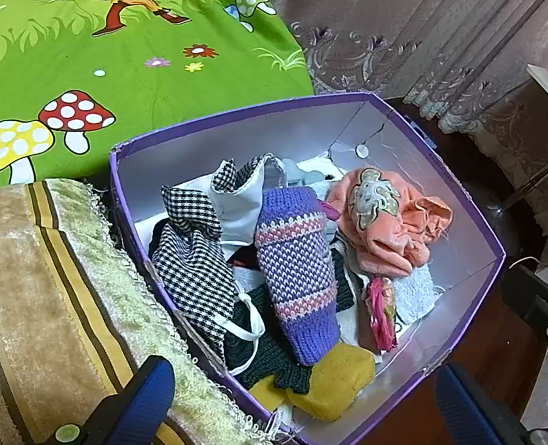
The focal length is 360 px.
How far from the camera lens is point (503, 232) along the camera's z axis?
1420mm

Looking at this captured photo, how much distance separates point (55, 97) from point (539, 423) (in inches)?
53.99

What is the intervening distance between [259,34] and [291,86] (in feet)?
0.317

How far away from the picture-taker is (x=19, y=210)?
0.136m

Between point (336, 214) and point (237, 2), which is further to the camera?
point (237, 2)

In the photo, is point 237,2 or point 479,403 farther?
point 237,2

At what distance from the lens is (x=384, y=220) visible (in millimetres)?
314

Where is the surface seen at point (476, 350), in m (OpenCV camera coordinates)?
(0.697, 0.430, 1.029)

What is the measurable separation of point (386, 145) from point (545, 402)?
44.93 inches

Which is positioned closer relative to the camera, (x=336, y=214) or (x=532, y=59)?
(x=336, y=214)

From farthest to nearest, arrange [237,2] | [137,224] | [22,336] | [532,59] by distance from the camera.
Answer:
[532,59] → [237,2] → [137,224] → [22,336]

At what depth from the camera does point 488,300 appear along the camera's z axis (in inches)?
46.72

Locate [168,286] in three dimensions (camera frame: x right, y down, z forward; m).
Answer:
(-0.059, 0.034, 0.188)

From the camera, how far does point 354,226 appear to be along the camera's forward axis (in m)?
0.348

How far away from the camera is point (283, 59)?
14.51 inches

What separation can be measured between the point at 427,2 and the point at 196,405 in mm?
1225

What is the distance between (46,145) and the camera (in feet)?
0.696

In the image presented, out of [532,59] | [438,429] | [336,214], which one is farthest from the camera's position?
[532,59]

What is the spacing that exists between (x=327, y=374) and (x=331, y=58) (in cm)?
98.8

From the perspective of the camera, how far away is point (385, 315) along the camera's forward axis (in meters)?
0.297

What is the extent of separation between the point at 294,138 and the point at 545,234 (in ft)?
6.079

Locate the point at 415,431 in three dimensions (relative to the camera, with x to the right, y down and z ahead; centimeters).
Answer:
(38.4, 57.1, 80.1)

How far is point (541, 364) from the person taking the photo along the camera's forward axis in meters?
1.099
